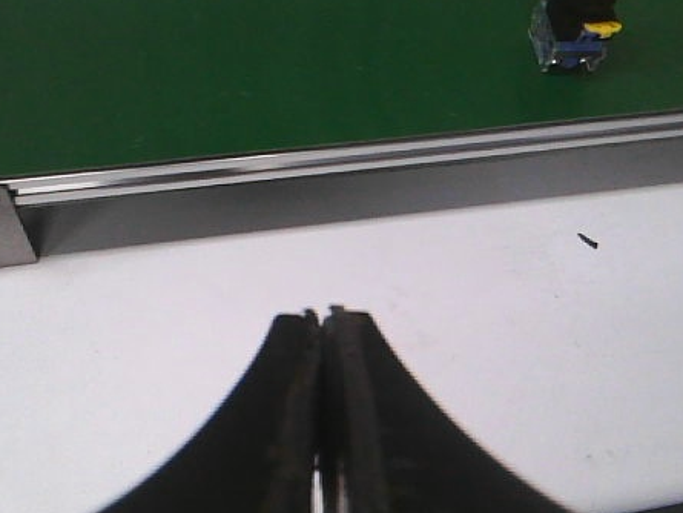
Operator: In this picture, how far from the camera is point 243,461?
Robot: I'd say 7.8 centimeters.
Operator: Camera-to-point 214,16 range?
Robot: I'd estimate 39.6 centimeters.
Operator: Range to point 347,284?
Robot: The depth is 40.3 centimeters.
Operator: Report the depth value at point 349,237.
Robot: About 41.8 centimeters.
Operator: How much distance separates the camera from point 14,237?
Robot: Estimated at 36.4 centimeters.
